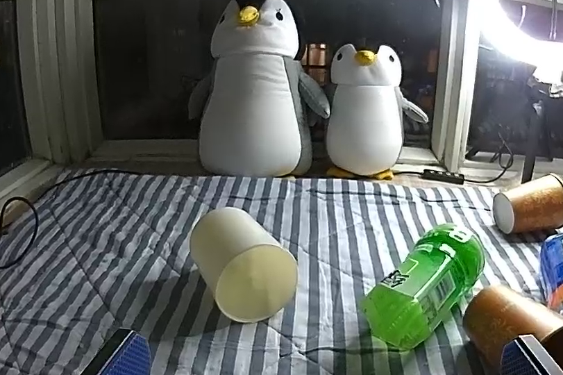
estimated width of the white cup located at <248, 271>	67 millimeters
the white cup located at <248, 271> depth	340 millimeters
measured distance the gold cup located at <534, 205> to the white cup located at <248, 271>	358 millimeters
